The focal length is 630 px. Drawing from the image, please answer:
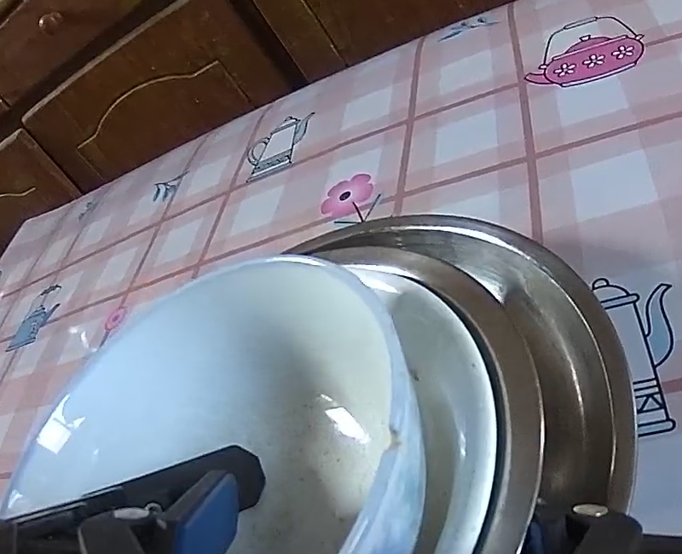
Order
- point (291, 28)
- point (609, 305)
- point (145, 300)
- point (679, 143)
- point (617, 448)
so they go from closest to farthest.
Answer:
point (617, 448)
point (609, 305)
point (679, 143)
point (145, 300)
point (291, 28)

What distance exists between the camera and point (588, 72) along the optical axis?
29.7 cm

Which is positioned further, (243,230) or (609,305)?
(243,230)

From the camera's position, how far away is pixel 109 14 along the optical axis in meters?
0.64

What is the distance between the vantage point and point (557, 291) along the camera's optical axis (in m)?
0.18

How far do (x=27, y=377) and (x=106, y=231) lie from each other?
144 mm

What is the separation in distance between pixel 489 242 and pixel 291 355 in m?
0.08

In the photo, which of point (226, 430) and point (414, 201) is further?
point (414, 201)

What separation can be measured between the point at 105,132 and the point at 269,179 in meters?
0.47

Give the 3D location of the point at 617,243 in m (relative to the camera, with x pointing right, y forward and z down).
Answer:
(0.100, 0.216, -0.014)

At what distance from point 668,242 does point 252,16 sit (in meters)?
0.54

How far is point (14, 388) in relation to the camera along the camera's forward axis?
41.2 centimetres

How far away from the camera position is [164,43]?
26.08 inches

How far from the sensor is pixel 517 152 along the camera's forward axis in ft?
0.93

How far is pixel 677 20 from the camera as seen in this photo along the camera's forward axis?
0.942ft

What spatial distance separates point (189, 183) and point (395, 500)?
1.312 ft

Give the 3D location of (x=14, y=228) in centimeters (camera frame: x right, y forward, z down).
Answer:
(-52.8, 93.2, -8.6)

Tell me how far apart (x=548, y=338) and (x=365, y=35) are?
50.2 cm

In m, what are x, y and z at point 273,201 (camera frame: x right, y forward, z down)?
(-0.040, 0.375, -0.045)

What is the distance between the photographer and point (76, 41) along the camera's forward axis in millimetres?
672

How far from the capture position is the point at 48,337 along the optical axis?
0.43 metres

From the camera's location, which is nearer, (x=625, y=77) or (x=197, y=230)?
(x=625, y=77)

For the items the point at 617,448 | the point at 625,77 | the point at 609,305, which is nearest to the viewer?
the point at 617,448
